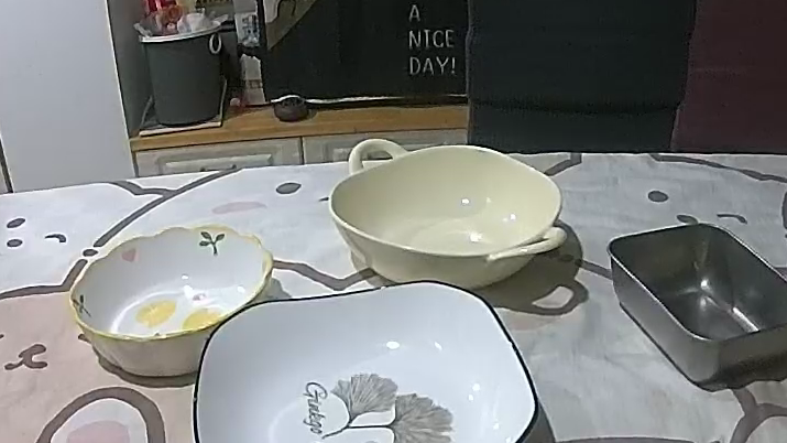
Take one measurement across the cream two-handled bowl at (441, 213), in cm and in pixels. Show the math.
True size ≈ 17.2 cm
Edges: (330, 207), (553, 222)
Size in pixels = √((553 - 330)² + (222 - 207)²) = 224 px
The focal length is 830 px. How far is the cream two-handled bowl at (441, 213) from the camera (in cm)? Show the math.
Depth = focal length × true size / size in pixels = 830 × 17.2 / 224 = 63.7 cm
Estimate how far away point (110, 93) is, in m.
2.119
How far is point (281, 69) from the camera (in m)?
2.241
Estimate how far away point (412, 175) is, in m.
0.686
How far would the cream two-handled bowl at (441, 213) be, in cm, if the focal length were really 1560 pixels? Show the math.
Depth = focal length × true size / size in pixels = 1560 × 17.2 / 224 = 119.8 cm
